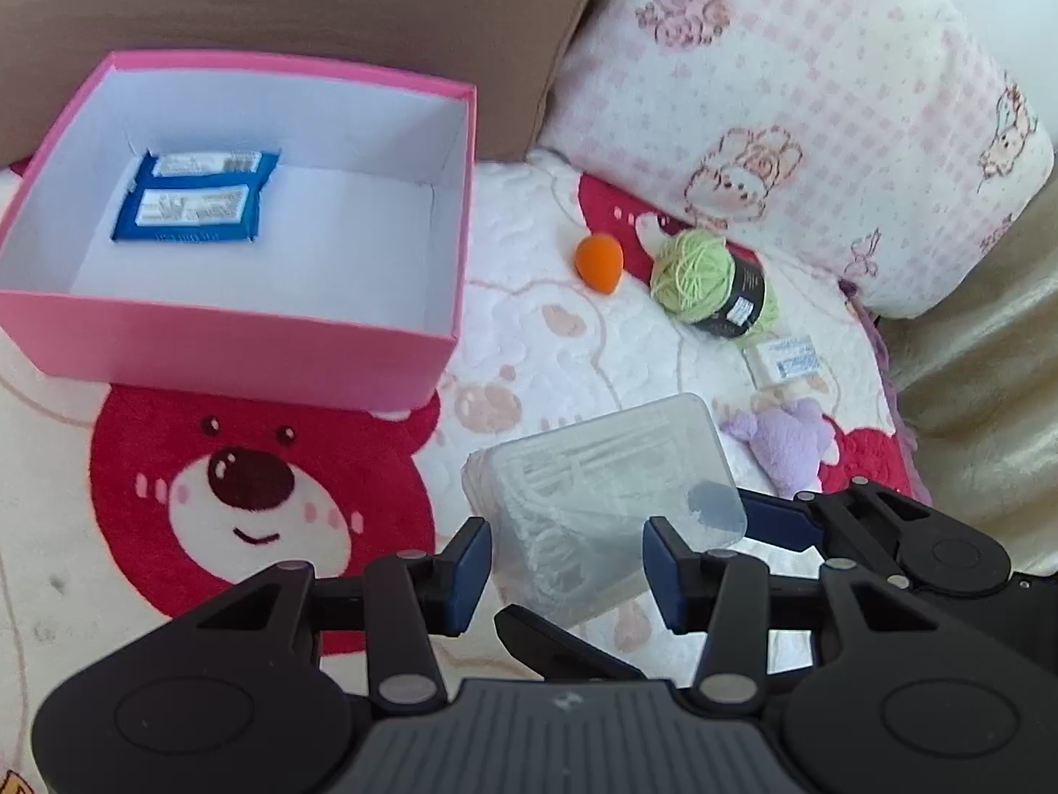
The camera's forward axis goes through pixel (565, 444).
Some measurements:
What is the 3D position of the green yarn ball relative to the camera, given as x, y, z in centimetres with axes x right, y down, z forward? [11.6, -9.8, 42.8]
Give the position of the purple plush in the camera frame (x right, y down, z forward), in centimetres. [18.6, 3.4, 42.9]
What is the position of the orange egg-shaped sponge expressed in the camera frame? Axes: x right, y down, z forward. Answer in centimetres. [3.0, -11.6, 43.5]
